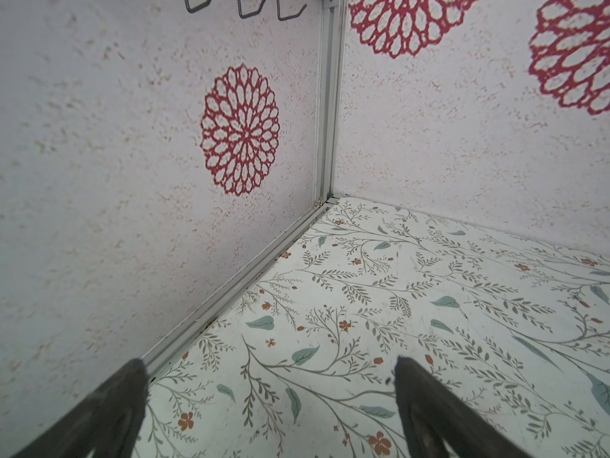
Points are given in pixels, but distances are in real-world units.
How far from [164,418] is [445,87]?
53.7cm

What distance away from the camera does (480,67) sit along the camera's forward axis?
41.6 cm

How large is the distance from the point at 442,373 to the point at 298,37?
0.47 metres

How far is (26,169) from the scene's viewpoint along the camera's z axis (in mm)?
179

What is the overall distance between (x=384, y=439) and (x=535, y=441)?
0.11 metres

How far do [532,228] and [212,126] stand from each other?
53.3 cm

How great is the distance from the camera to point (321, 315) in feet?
1.02

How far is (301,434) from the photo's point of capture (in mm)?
214

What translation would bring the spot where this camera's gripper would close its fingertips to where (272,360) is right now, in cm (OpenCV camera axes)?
(-2.4, 7.7, 16.8)

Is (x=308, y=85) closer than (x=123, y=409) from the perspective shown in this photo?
No

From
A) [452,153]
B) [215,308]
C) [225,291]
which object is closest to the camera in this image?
[215,308]

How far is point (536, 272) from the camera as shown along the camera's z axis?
14.76 inches

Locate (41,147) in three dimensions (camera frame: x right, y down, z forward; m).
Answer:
(-0.213, -0.061, 0.184)

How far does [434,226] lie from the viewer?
0.47m

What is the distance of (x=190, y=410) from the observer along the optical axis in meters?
0.22

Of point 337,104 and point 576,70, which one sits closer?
point 576,70

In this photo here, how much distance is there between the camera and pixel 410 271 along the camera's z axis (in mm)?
373

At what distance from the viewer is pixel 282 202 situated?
19.87 inches

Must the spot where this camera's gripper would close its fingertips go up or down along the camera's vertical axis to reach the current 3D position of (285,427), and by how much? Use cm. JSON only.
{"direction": "down", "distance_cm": 10.7}

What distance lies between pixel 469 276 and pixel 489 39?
1.051 ft

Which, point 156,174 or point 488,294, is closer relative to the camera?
point 156,174

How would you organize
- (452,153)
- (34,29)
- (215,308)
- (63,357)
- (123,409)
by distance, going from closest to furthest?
(123,409) < (34,29) < (63,357) < (215,308) < (452,153)

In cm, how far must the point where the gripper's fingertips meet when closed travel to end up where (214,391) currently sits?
18.6

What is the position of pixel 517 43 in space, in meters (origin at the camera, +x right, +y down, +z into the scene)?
(0.292, -0.241, 0.387)

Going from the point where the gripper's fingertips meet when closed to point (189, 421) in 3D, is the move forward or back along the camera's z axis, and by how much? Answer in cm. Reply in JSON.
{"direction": "forward", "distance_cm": 12.0}

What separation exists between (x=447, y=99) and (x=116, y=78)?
0.48m

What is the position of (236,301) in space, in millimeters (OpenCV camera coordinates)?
(-93, 90, 334)
